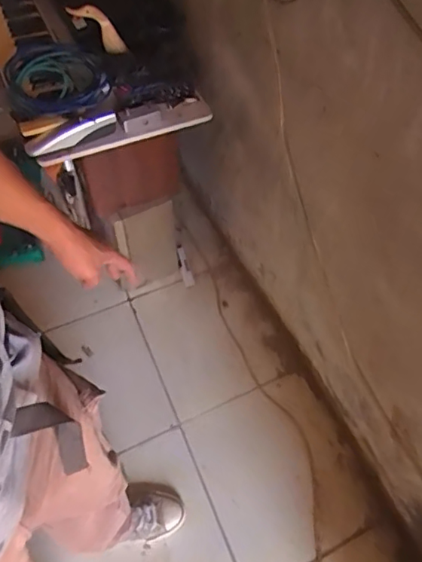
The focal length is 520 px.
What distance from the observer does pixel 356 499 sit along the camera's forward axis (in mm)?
1282

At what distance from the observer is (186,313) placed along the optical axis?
1.554m

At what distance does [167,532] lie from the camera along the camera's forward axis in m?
1.234

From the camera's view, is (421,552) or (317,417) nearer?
(421,552)

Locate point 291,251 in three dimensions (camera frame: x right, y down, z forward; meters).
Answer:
(0.190, -0.072, 1.214)

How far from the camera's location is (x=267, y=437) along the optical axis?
136.7cm

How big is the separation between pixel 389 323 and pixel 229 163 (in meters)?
0.642

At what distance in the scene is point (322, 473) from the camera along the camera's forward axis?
133.8 centimetres

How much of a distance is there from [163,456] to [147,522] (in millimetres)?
149

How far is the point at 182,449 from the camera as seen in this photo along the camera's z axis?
4.392 ft

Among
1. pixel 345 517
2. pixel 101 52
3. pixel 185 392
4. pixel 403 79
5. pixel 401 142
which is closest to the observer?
pixel 403 79

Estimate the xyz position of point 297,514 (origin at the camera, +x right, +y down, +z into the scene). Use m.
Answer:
(0.203, 0.535, 1.277)

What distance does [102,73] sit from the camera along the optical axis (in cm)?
111.0

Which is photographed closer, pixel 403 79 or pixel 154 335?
pixel 403 79

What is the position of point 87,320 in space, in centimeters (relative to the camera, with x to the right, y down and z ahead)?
(-34.1, 10.3, 148.4)

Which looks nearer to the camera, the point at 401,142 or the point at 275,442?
the point at 401,142

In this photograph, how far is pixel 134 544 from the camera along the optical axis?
1.234 m

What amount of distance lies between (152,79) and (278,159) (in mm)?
333

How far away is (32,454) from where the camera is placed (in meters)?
0.524

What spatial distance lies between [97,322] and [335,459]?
28.33 inches

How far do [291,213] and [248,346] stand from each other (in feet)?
1.670

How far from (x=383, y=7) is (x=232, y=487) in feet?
3.590

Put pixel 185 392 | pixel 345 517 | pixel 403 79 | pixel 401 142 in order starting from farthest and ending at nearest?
1. pixel 185 392
2. pixel 345 517
3. pixel 401 142
4. pixel 403 79
